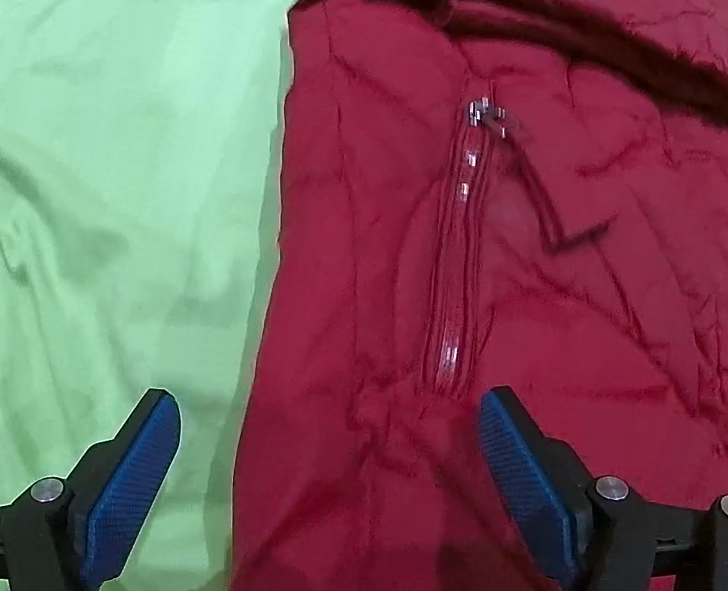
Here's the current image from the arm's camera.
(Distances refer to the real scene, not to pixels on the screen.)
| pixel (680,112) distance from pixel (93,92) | 0.373 metres |
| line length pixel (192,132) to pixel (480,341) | 0.161 metres |
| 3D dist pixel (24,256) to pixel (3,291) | 0.019 metres |
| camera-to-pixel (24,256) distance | 0.169 metres |
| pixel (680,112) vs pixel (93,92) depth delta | 0.058 metres |
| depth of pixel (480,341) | 0.159 metres |
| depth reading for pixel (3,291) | 0.162 metres |
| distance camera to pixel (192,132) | 0.205 metres |
